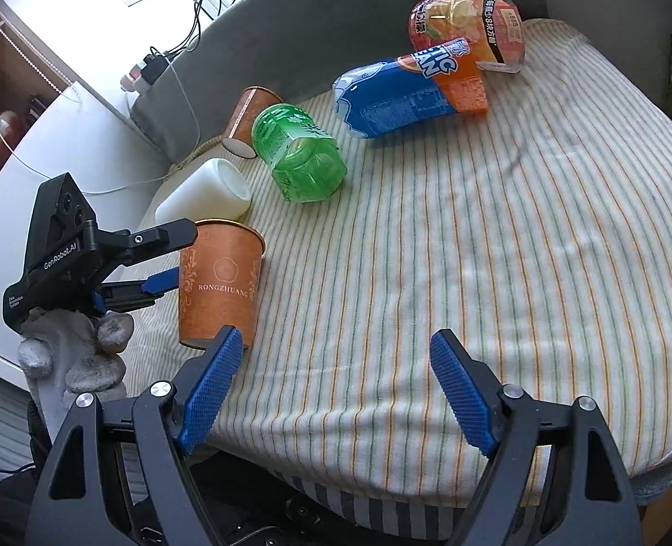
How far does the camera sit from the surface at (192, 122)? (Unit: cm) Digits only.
47.8
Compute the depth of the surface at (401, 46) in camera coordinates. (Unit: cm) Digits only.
30.6
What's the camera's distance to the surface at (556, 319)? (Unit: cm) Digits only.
10.9
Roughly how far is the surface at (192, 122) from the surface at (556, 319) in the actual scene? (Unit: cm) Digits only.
63.4
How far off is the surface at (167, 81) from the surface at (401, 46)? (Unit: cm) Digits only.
43.0
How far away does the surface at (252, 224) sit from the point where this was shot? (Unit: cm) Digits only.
28.1
